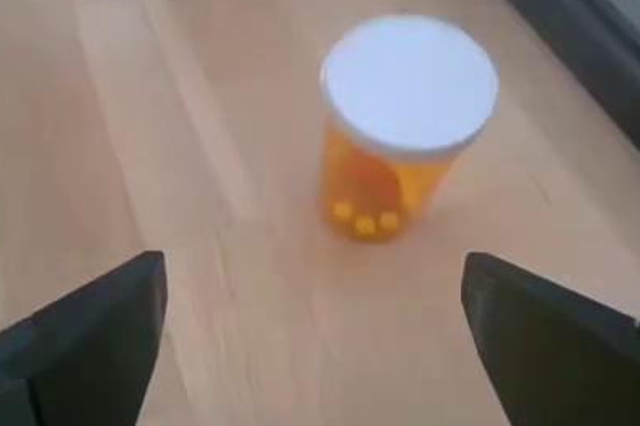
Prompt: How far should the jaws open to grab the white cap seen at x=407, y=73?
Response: 46 millimeters

